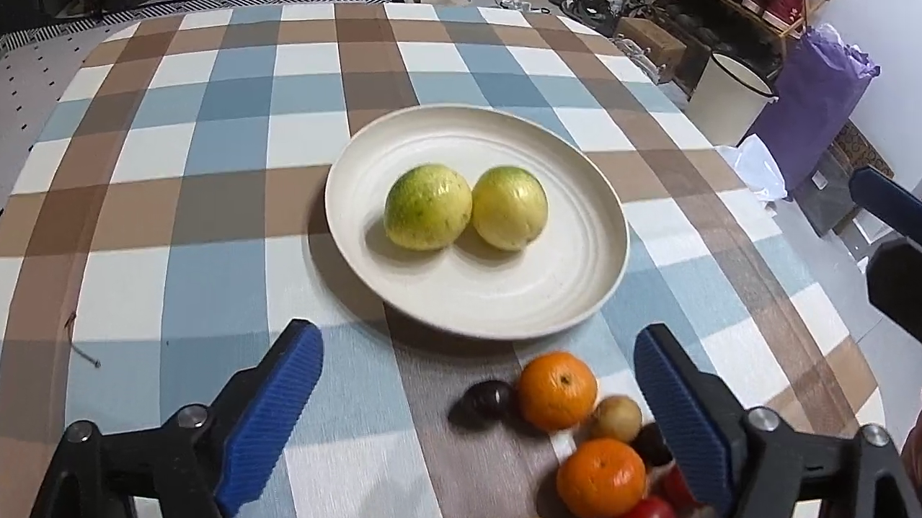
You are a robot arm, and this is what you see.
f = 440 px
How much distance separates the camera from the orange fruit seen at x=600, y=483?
6.3 inches

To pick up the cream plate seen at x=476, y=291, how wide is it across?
7.6 inches

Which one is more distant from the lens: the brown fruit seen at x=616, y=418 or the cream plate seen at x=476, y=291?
the cream plate

